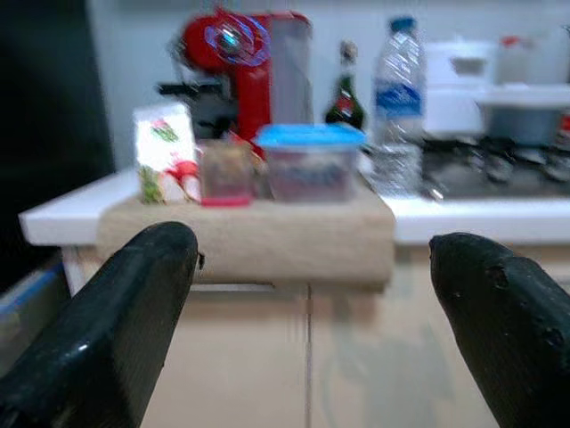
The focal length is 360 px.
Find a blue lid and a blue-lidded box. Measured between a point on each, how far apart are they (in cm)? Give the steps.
Blue lid: at (403, 22), depth ≈ 44.5 cm
Blue-lidded box: at (312, 158), depth ≈ 40.4 cm
Difference across the image ≈ 20.9 cm
Depth difference = 44.5 - 40.4 = 4.1 cm
Total distance = √(difference across the image² + depth difference²) = √(20.9² + 4.1²) = 21.3 cm
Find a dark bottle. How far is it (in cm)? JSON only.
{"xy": [347, 111], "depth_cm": 76.8}
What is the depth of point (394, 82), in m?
0.448
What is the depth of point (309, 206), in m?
0.408
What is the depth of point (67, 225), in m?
0.402
